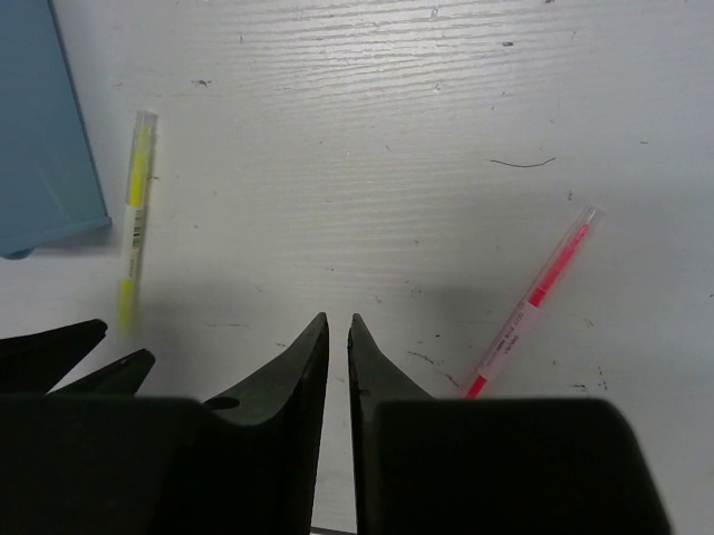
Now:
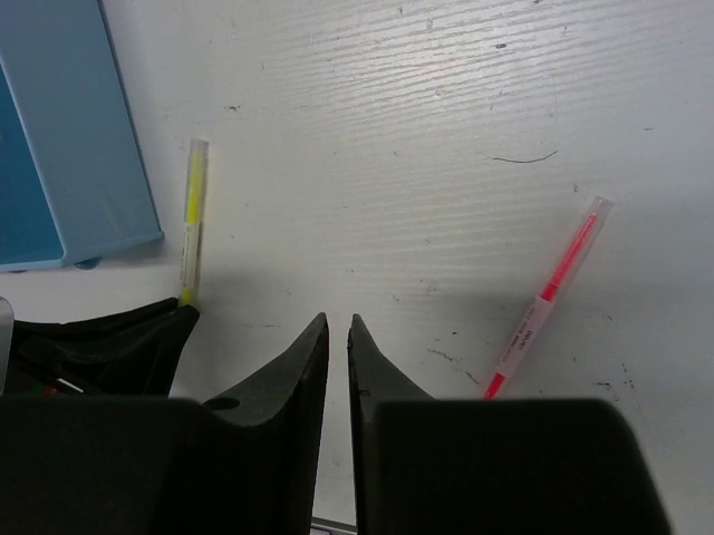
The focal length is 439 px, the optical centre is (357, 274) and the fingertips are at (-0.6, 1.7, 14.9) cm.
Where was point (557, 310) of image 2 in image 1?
[543, 315]
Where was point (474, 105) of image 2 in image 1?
[475, 103]
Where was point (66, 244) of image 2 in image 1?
out of view
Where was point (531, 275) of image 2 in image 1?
[520, 280]
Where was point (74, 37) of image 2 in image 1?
out of view
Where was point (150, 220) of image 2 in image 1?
[94, 203]
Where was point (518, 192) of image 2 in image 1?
[513, 196]
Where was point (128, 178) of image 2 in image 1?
[70, 154]
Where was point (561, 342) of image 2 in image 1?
[544, 346]
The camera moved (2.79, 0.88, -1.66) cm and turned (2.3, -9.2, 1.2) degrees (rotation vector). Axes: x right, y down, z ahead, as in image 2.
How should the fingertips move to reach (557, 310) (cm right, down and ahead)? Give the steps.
Match in image 1: (543, 315)
Lens distortion: small
Corrected for the turn = (543, 315) rotated by (-2.3, 9.2, -1.2) degrees = (635, 332)
Disparity in x = 635 - 557 = 78 px
Pixels from centre = 635 - 357 = 278 px
Depth = (focal length × move right - pixels from centre × move ahead) / disparity = (439 × 2.79 - 278 × (-1.66)) / 78 = (1224.81 - (-461.48)) / 78 = 1686.29 / 78 = 21.6 cm
Right of the camera = (x - centre x) × depth / focal length = (557 - 357) × 21.6 / 439 = 9.8 cm
Down from the camera = (y - centre y) × depth / focal length = (310 - 274) × 21.6 / 439 = 1.8 cm
Offset = (right, down, depth) - fingertips = (9.8, 1.8, 21.6) - (-0.6, 1.7, 14.9) = (10.4, 0.1, 6.7) cm
If I closed now, would that point be between the fingertips? no
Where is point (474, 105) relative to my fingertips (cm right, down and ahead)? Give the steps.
Match in image 1: (475, 103)
Lens distortion: small
Corrected for the turn = (475, 103) rotated by (-2.3, 9.2, -1.2) degrees = (549, 111)
Disparity in x = 549 - 474 = 75 px
Pixels from centre = 549 - 357 = 192 px
Depth = (focal length × move right - pixels from centre × move ahead) / disparity = (439 × 2.79 - 192 × (-1.66)) / 75 = (1224.81 - (-318.72)) / 75 = 1543.53 / 75 = 20.6 cm
Right of the camera = (x - centre x) × depth / focal length = (474 - 357) × 20.6 / 439 = 5.5 cm
Down from the camera = (y - centre y) × depth / focal length = (105 - 274) × 20.6 / 439 = -7.9 cm
Offset = (right, down, depth) - fingertips = (5.5, -7.9, 20.6) - (-0.6, 1.7, 14.9) = (6.1, -9.6, 5.7) cm
If I closed now, would that point be between the fingertips? no
